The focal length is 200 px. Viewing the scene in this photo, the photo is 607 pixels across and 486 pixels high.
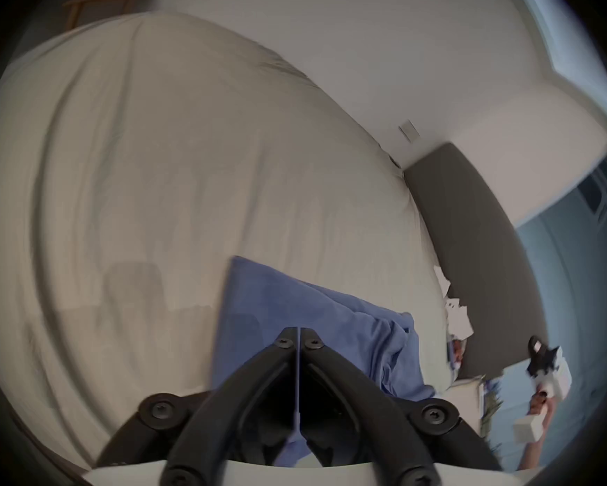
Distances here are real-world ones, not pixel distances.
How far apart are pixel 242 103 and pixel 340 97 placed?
0.99 meters

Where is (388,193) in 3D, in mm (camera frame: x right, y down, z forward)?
(329, -190, 711)

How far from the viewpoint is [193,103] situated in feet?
0.78

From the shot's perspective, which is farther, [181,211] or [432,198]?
[432,198]

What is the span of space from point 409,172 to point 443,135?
1.402ft

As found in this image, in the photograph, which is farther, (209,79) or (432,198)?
(432,198)

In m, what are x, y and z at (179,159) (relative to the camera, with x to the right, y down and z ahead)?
(-0.145, -0.097, 0.189)

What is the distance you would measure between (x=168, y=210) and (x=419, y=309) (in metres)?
0.59

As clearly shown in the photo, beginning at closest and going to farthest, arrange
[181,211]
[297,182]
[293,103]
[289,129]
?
[181,211] → [297,182] → [289,129] → [293,103]

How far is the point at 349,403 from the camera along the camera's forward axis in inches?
1.97

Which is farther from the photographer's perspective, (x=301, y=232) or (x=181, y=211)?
(x=301, y=232)

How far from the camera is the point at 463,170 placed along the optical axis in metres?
0.99

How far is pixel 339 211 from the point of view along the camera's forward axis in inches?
14.77

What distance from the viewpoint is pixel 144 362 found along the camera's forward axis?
9.8 centimetres

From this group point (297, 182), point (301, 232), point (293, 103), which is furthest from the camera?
point (293, 103)

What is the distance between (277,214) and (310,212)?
0.229ft

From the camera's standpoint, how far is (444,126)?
1053mm

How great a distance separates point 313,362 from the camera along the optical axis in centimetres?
7.4

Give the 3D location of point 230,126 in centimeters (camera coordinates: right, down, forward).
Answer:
(-11.8, -19.0, 27.3)

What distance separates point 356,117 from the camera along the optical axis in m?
1.12

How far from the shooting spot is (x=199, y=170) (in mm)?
204

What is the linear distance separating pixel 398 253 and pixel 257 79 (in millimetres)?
648

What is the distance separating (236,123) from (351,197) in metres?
0.30
